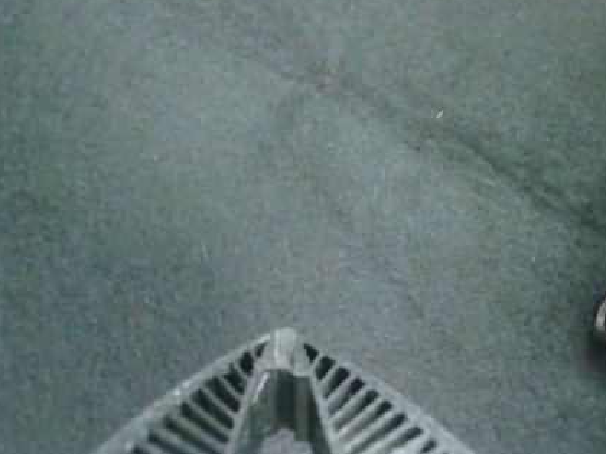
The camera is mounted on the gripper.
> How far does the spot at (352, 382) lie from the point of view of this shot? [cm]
Estimated at 10.7 cm.
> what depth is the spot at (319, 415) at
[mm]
Depth: 102 mm.
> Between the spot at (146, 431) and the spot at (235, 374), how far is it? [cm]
Around 1.9 cm.
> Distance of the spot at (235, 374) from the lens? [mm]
Around 111 mm.
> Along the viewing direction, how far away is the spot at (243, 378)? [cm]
11.1 cm or so.
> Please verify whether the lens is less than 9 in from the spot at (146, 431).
yep
